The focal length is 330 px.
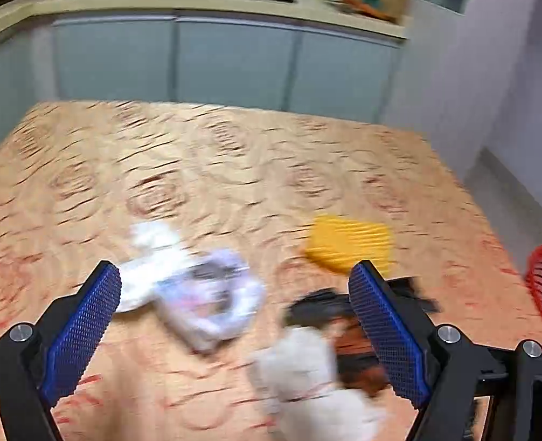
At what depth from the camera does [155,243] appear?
0.778 ft

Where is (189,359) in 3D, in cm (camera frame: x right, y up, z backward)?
(-5.3, -9.7, -21.0)

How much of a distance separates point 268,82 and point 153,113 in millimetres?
621

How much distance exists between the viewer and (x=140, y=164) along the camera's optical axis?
0.35 metres

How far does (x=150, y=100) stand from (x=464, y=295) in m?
0.94

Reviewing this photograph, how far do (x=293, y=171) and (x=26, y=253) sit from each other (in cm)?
29.8

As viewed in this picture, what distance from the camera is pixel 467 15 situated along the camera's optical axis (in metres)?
0.66

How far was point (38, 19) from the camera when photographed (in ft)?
2.04

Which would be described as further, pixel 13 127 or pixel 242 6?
pixel 242 6

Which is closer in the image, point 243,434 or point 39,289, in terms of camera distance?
point 243,434

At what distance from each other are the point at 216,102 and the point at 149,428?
37.24 inches

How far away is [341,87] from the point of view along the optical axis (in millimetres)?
1034

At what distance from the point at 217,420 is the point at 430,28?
1.09 meters

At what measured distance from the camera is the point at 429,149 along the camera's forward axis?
1.656 ft

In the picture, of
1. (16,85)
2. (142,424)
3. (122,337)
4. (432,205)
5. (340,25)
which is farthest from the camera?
(340,25)

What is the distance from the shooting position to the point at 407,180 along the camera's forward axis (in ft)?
1.38

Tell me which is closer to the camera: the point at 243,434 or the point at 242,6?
the point at 243,434

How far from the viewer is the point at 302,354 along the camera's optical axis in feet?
0.64

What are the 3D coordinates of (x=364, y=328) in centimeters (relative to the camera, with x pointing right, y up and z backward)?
(3.1, -3.6, -10.3)

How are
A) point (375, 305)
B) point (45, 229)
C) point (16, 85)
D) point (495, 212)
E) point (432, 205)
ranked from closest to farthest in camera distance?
point (375, 305)
point (45, 229)
point (432, 205)
point (16, 85)
point (495, 212)

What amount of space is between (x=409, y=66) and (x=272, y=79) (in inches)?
18.47

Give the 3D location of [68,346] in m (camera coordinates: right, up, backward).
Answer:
(-0.050, -0.034, -0.069)

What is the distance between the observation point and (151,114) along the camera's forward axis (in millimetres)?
424
